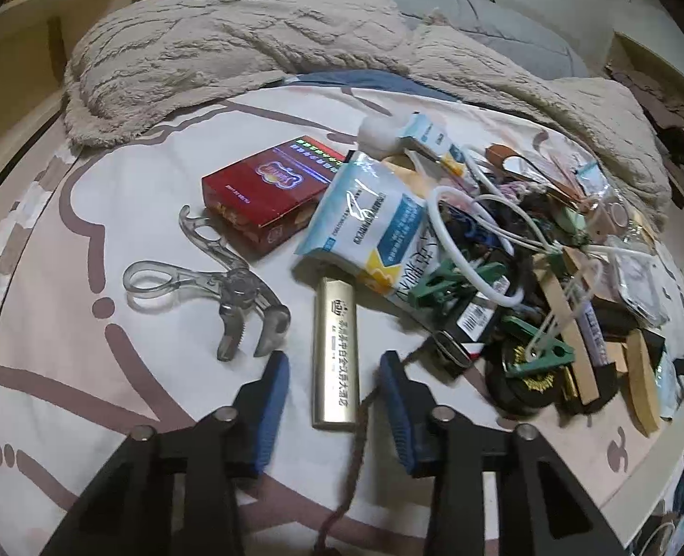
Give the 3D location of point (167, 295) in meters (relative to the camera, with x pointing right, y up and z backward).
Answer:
(-0.081, -0.008, -0.118)

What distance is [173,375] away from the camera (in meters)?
0.10

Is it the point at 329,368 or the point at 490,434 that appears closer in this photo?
the point at 490,434

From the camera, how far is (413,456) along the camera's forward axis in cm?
6.6

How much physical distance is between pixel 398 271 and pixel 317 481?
0.10 metres

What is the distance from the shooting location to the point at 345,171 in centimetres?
14.8

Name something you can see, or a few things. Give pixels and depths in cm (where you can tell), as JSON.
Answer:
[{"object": "blue-white packet", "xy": [368, 223], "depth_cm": 14.0}, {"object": "brown cord", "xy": [358, 434]}, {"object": "red box", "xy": [271, 194], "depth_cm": 14.6}, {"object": "gold lighter", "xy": [336, 354], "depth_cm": 11.9}]

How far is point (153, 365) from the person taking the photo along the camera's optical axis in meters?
0.10

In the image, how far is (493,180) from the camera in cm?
19.1

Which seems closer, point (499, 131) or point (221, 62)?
point (221, 62)

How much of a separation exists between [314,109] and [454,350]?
25.4 cm

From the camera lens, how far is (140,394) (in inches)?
3.49

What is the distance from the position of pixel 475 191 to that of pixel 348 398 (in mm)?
161

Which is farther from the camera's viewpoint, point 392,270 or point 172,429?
point 392,270

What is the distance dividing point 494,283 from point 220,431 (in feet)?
0.46

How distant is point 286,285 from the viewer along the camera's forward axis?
143mm

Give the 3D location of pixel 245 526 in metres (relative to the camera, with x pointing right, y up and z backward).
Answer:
(-0.034, -0.089, -0.071)

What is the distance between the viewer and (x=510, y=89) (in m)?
0.33
